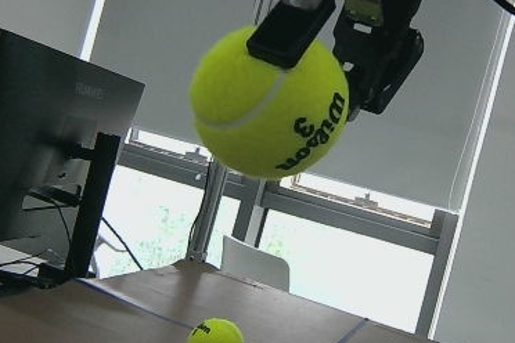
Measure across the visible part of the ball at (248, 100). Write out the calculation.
Physical size ≈ 6.5 cm
Opposite edges: (190, 87), (345, 123)
Size in pixels = √((345 − 190)² + (123 − 87)²) = 159 px
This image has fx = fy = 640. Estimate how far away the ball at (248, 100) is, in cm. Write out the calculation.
Depth = focal length × physical size ÷ size in pixels = 640 × 6.5 ÷ 159 = 26.2 cm
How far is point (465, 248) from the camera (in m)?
2.343
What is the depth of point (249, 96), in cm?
24.8
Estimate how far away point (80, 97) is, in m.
1.113
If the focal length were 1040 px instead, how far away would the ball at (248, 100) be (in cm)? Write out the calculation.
Depth = focal length × physical size ÷ size in pixels = 1040 × 6.5 ÷ 159 = 42.5 cm
